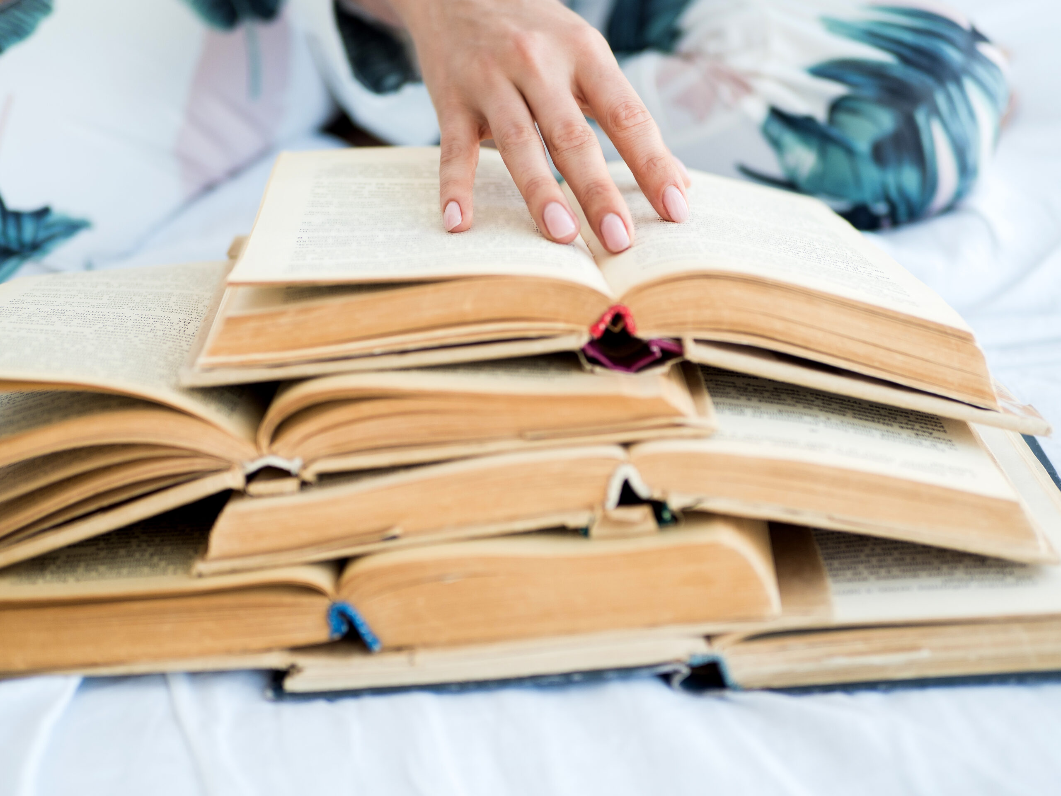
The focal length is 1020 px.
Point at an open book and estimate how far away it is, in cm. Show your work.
Location: (541, 294)
Endpoints: (236, 268), (955, 313)
Size in pixels = sqrt((955 - 236)^2 + (313 - 268)^2) = 720 px
Real size ≈ 25.0 cm
Depth = focal length * real size / size in pixels = 1020 * 25.0 / 720 = 35.4 cm
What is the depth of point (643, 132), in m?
0.414
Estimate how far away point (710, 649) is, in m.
0.354
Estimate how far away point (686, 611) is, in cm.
35.2
